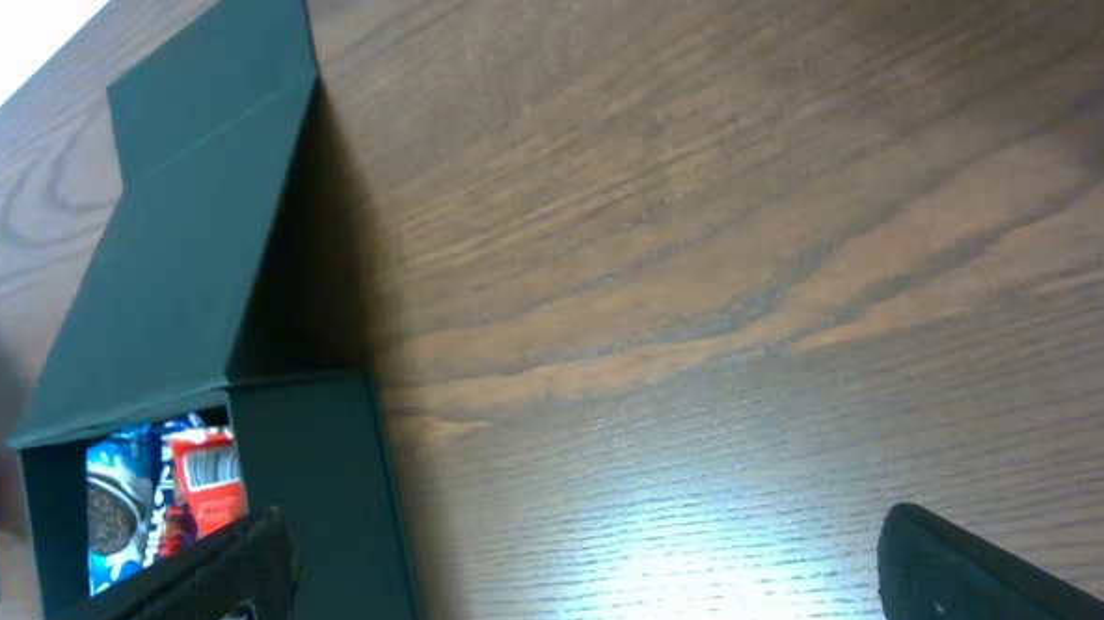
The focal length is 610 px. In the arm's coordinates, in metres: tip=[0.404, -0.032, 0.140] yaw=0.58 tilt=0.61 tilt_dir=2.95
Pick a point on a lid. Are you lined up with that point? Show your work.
Lid: pixel (213, 101)
Where the gripper would land if lowered vertically: (755, 419)
Error right in the picture: about -0.329 m
Error up in the picture: about 0.173 m
Picture right, in the arm's axes = (cos(yaw), sin(yaw)) = (cos(0.58), sin(0.58)) = (0.836, 0.548)
Picture up, in the arm's axes = (-sin(yaw), cos(yaw)) = (-0.548, 0.836)
Move = error right * picture right + error up * picture up = -0.329 * (0.836, 0.548) + 0.173 * (-0.548, 0.836) = (-0.370, -0.036) m
Target = tip + move = (0.404, -0.032) + (-0.370, -0.036) = (0.034, -0.068) m
Length of the move = sqrt((-0.370)^2 + (-0.036)^2) = 0.372 m
Lined up (within 0.02 m)? 0.372 >= 0.02, so no
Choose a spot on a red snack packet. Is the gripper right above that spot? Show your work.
Red snack packet: pixel (207, 477)
Where the gripper would land if lowered vertically: (755, 419)
Error right in the picture: about -0.263 m
Error up in the picture: about -0.044 m
Picture right, in the arm's axes = (cos(yaw), sin(yaw)) = (cos(0.58), sin(0.58)) = (0.836, 0.548)
Picture up, in the arm's axes = (-sin(yaw), cos(yaw)) = (-0.548, 0.836)
Move = error right * picture right + error up * picture up = -0.263 * (0.836, 0.548) + (-0.044) * (-0.548, 0.836) = (-0.196, -0.181) m
Target = tip + move = (0.404, -0.032) + (-0.196, -0.181) = (0.208, -0.213) m
Length of the move = sqrt((-0.196)^2 + (-0.181)^2) = 0.267 m
Lined up (within 0.02 m)? 0.267 >= 0.02, so no
